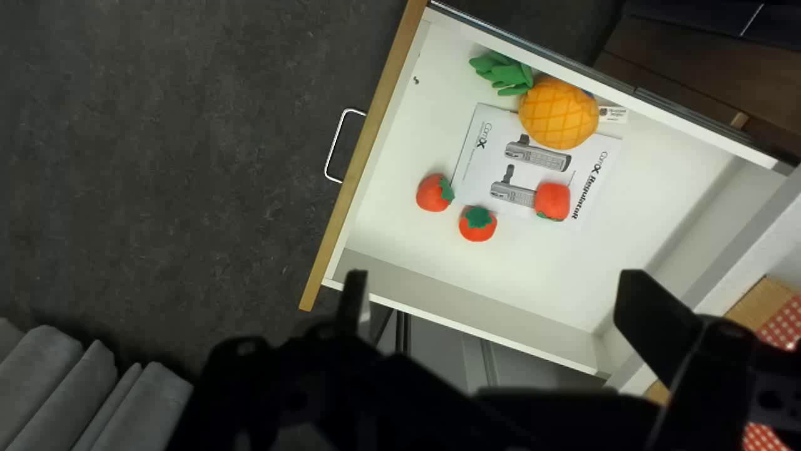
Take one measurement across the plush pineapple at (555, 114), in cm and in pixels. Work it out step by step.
Real size ≈ 9.6 cm
Opposite edges: (521, 98), (593, 132)
Apparent size = √((593 - 521)² + (132 - 98)²) = 80 px
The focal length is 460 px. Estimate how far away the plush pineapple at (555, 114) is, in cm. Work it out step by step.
Depth = focal length × real size / apparent size = 460 × 9.6 / 80 = 55.2 cm
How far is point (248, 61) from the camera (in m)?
1.33
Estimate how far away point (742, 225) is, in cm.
59.1
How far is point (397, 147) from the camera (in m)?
0.65
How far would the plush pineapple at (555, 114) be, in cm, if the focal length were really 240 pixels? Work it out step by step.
Depth = focal length × real size / apparent size = 240 × 9.6 / 80 = 28.8 cm
